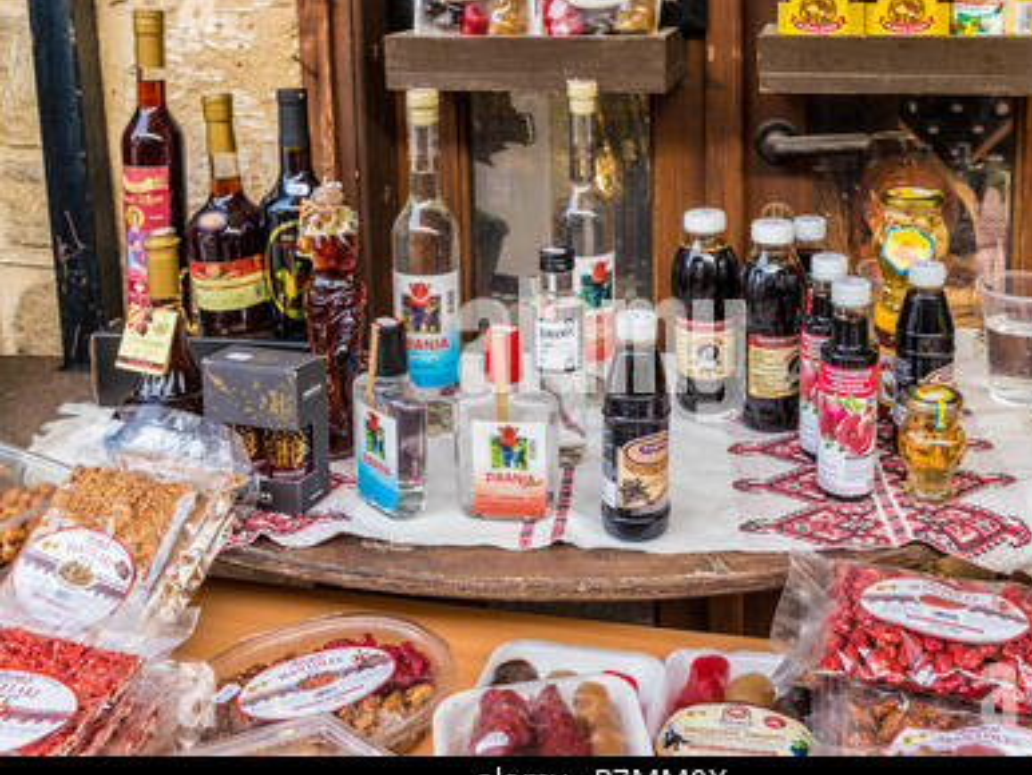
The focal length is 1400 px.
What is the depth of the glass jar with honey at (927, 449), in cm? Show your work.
Edge pixels: (931, 383), (931, 501)
Real size: about 13.1 cm
Size in the image = 501 - 383 = 118 px
Distance = focal length * real size / size in the image = 1400 * 13.1 / 118 = 155.4 cm
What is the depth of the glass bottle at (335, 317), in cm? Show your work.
Edge pixels: (323, 181), (347, 455)
Real size: about 32.5 cm
Size in the image = sqrt((347 - 323)^2 + (455 - 181)^2) = 275 px
Distance = focal length * real size / size in the image = 1400 * 32.5 / 275 = 165.5 cm
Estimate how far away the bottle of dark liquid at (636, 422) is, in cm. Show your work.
Edge pixels: (636, 303), (635, 542)
Real size: about 24.9 cm
Size in the image = sqrt((636 - 635)^2 + (542 - 303)^2) = 239 px
Distance = focal length * real size / size in the image = 1400 * 24.9 / 239 = 145.9 cm
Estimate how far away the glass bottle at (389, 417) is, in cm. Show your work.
Edge pixels: (389, 317), (389, 516)
Real size: about 21.7 cm
Size in the image = 516 - 317 = 199 px
Distance = focal length * real size / size in the image = 1400 * 21.7 / 199 = 152.7 cm
